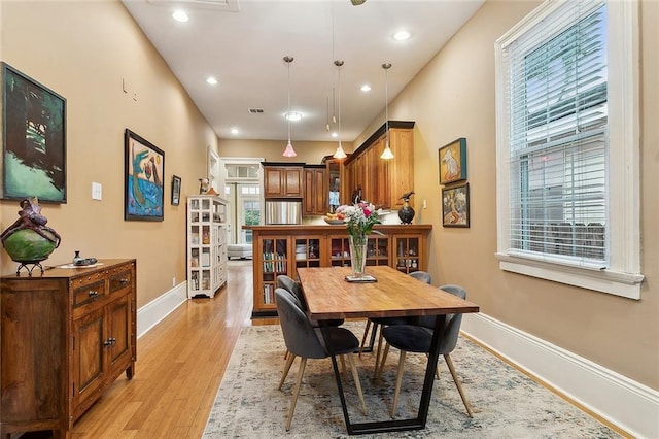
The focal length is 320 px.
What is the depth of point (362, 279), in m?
2.400
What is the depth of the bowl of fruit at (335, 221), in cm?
437.9
